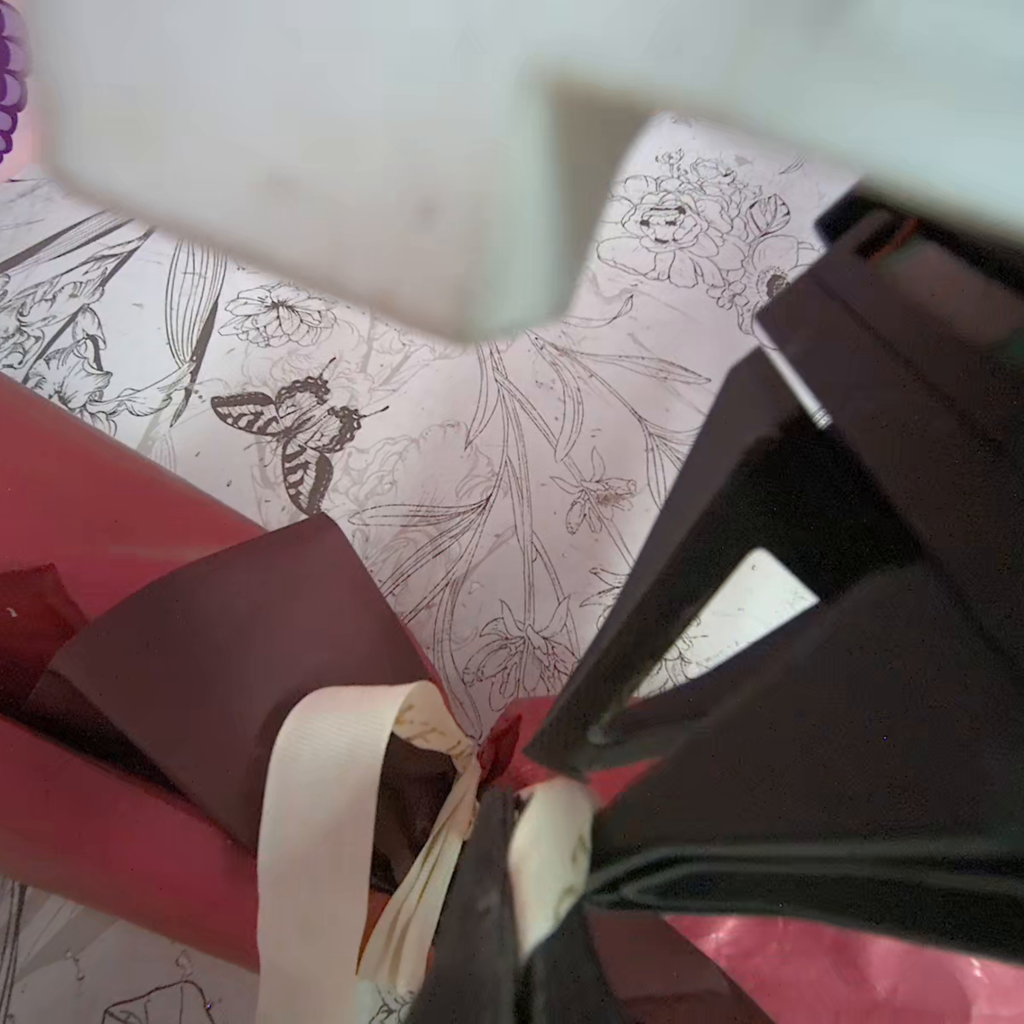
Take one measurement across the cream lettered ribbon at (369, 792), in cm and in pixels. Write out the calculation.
True span ≈ 6.5 cm
Opposite edges: (368, 979), (370, 686)
Apparent span = sqrt((370 - 368)^2 + (979 - 686)^2) = 293 px
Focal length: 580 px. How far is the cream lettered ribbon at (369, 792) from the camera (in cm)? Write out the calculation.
Depth = focal length * true span / apparent span = 580 * 6.5 / 293 = 12.9 cm
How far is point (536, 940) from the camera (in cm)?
6.6
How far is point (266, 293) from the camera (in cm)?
33.6
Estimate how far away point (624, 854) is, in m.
0.08
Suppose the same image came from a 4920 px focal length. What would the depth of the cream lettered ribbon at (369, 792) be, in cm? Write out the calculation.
Depth = focal length * true span / apparent span = 4920 * 6.5 / 293 = 109.1 cm
